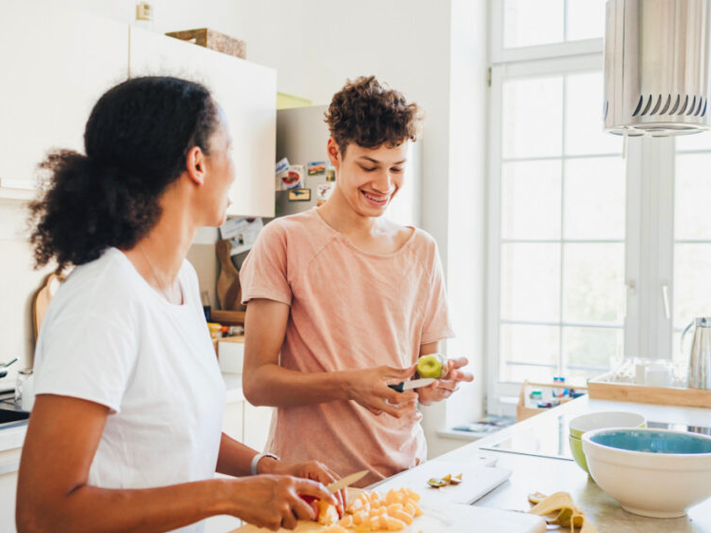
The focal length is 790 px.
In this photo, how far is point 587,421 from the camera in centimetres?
155

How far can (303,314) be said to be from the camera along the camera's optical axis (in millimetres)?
1608

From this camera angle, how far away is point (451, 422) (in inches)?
141

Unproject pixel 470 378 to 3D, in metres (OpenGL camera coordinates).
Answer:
(0.22, -0.21, -1.50)

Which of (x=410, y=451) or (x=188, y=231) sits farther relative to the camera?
(x=410, y=451)

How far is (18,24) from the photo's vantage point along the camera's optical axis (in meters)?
2.32

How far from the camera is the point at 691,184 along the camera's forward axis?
342 cm

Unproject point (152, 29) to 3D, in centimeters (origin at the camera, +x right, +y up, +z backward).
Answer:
(-78, 91, -302)

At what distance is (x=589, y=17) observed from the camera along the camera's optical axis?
363cm

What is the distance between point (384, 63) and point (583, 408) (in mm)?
2063

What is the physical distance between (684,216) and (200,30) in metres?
2.19

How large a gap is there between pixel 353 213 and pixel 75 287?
0.80 m

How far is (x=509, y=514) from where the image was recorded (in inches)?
45.9

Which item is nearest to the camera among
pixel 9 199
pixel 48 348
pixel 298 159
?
pixel 48 348

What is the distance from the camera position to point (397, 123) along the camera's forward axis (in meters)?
1.57

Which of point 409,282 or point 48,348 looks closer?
point 48,348

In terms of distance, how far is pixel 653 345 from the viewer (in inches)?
139

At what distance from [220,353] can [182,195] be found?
215 centimetres

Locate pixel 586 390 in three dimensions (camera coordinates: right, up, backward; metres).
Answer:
(0.87, -0.47, -2.98)

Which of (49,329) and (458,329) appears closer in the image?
(49,329)

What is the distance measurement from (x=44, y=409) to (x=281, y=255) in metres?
0.76

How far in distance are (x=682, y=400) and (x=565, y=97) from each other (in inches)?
72.8

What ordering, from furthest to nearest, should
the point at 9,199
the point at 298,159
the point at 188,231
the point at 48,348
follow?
the point at 298,159, the point at 9,199, the point at 188,231, the point at 48,348
